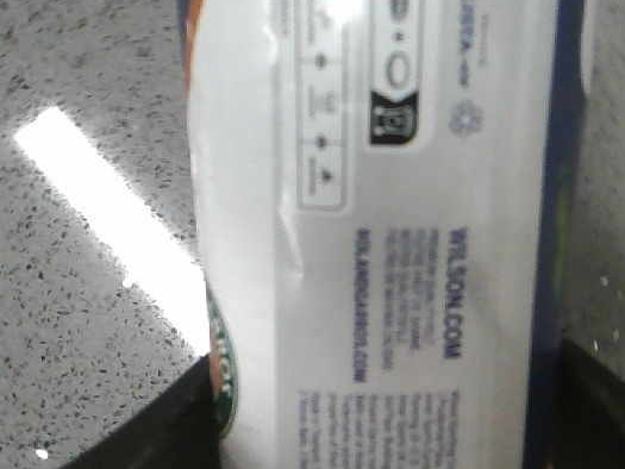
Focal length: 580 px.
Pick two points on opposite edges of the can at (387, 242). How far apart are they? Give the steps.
Actual size ≈ 5.0 cm
Endpoints: (199, 242), (561, 242)
Size in pixels = 561 - 199 = 362 px
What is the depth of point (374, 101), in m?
0.071
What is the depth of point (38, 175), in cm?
22.9
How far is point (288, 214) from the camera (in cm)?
7.3
